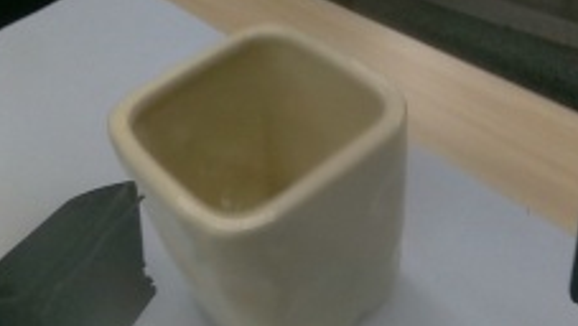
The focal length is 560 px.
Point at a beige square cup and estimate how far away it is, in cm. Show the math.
Pixel: (258, 138)
Edge pixels: (214, 49), (362, 314)
Size in pixels = sqrt((362 - 214)^2 + (314 - 49)^2) = 304 px
Physical size ≈ 12.1 cm
Distance from the camera = focal length * physical size / size in pixels = 560 * 12.1 / 304 = 22.3 cm
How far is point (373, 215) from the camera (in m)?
0.191
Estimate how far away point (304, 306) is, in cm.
19.6
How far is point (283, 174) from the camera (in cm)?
25.6
